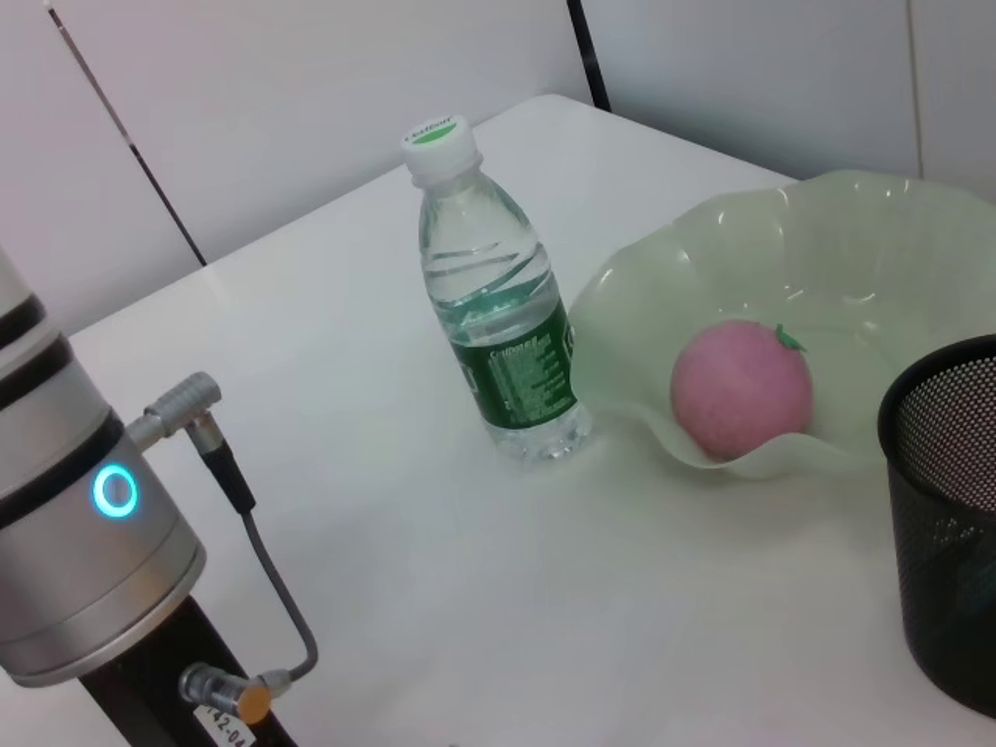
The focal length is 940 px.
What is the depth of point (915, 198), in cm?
47.5
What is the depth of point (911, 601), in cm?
32.0
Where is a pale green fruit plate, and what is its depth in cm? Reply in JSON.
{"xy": [872, 263], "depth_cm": 49.3}
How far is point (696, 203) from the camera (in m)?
0.644
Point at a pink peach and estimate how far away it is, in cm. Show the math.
Location: (744, 389)
Edges: (674, 412), (803, 361)
Size in pixels = √((803 - 674)² + (412 - 361)²) = 139 px
Real size ≈ 6.1 cm
Distance = focal length × real size / size in pixels = 940 × 6.1 / 139 = 41.3 cm
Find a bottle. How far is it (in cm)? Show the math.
Location: (498, 310)
Edges: (426, 121), (560, 457)
Size in pixels = √((560 - 426)² + (457 - 121)²) = 362 px
Real size ≈ 17.9 cm
Distance = focal length × real size / size in pixels = 940 × 17.9 / 362 = 46.5 cm
